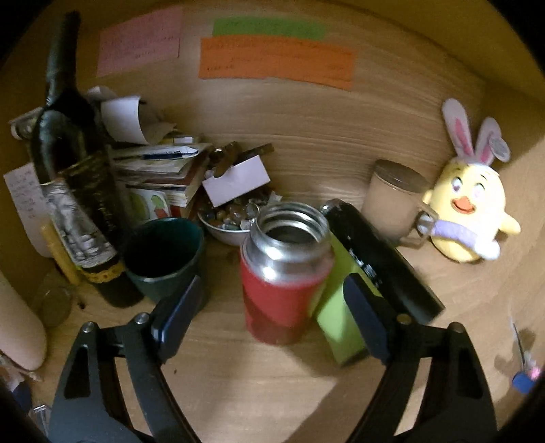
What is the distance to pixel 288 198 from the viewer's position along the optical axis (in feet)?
1.10

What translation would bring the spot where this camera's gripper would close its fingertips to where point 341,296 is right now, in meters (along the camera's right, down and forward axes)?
(0.058, 0.027, 0.027)

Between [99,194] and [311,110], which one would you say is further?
[311,110]

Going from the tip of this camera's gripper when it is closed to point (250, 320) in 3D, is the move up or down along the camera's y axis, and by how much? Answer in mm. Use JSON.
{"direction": "down", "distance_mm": 47}

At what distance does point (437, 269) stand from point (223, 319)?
33.2cm

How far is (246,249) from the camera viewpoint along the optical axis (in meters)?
0.12

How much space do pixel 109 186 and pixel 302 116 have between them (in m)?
0.25

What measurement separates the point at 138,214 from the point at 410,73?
421 millimetres

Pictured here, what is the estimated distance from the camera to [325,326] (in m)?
0.15

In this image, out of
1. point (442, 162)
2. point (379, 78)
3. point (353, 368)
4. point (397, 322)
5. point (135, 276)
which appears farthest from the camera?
point (442, 162)

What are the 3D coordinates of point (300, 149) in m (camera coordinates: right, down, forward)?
(0.041, -0.104, 0.290)

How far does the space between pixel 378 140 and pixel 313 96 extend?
12.5cm

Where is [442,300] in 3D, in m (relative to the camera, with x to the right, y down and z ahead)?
(0.246, 0.114, 0.210)

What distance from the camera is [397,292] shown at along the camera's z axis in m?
0.17

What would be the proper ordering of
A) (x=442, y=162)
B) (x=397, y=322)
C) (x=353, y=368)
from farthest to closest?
1. (x=442, y=162)
2. (x=353, y=368)
3. (x=397, y=322)

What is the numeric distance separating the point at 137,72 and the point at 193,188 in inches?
8.13

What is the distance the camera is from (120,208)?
16.2 centimetres

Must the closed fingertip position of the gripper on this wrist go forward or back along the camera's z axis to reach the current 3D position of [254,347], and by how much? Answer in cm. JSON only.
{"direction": "forward", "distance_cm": 4.2}

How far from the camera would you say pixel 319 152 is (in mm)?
293

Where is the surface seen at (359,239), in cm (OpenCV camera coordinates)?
(10.0, 2.1, 22.4)

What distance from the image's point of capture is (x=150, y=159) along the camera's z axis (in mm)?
173

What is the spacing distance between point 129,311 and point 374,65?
1.467 ft

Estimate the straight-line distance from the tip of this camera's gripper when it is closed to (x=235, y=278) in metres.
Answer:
0.12

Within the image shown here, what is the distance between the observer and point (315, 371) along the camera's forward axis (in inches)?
6.05

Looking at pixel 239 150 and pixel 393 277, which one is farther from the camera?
pixel 239 150

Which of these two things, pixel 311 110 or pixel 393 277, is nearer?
pixel 393 277

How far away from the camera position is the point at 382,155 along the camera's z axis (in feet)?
0.97
